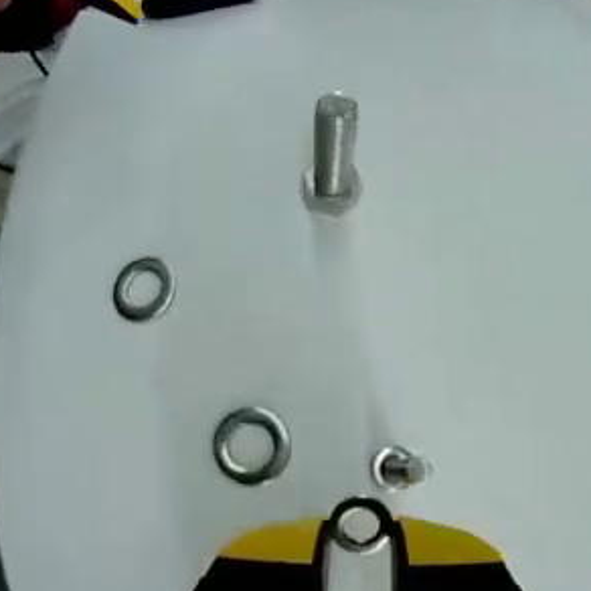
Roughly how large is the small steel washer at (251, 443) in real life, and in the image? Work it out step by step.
Physical span ≈ 3.6 cm
Edge pixels: (251, 407), (251, 484)
Span in pixels = 484 − 407 = 77 px
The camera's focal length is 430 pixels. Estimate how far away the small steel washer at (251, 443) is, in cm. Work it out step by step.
Distance from the camera = focal length × physical span / span in pixels = 430 × 3.6 / 77 = 20.1 cm
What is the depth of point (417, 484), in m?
0.186
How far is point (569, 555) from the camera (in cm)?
17.9
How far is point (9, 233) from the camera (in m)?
0.217
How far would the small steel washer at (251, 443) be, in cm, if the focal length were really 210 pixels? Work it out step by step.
Distance from the camera = focal length × physical span / span in pixels = 210 × 3.6 / 77 = 9.8 cm
